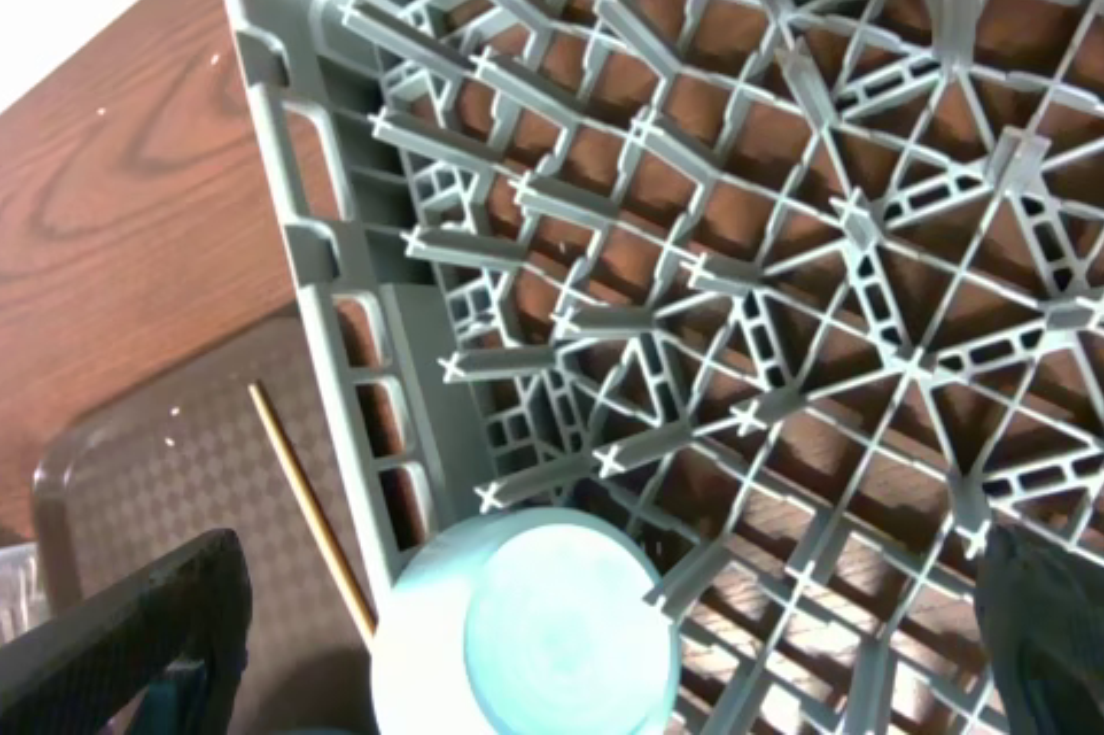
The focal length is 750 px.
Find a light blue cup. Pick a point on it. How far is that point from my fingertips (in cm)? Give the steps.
Where the fingertips would meet: at (616, 592), depth: about 9.5 cm
Light blue cup: at (526, 646), depth: about 25.7 cm
Ahead = object depth - fingertip depth = 25.7 - 9.5 = 16.2 cm
Right of the fingertips: about -3.1 cm
Down from the fingertips: about 7.9 cm
Straight-line distance = sqrt(ahead^2 + right^2 + down^2) = sqrt(16.2^2 + (-3.1)^2 + 7.9^2) = 18.3 cm
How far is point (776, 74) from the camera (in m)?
0.322
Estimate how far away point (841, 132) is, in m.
0.310
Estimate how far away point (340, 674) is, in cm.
41.6
